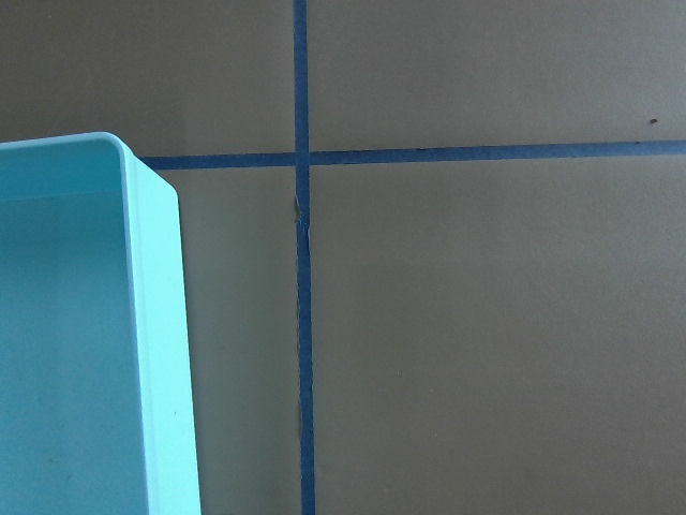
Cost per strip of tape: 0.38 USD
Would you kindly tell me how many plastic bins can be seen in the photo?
There is one plastic bin in view.
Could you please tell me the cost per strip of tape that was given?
The cost per strip of tape is 0.38 USD.
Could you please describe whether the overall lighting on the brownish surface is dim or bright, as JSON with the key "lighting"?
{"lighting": "dim"}
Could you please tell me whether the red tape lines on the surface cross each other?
They cross, but the tape is blue.
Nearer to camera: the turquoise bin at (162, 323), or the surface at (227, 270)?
The turquoise bin at (162, 323) is closest.
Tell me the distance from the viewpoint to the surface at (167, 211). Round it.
Looks like 34 centimeters.
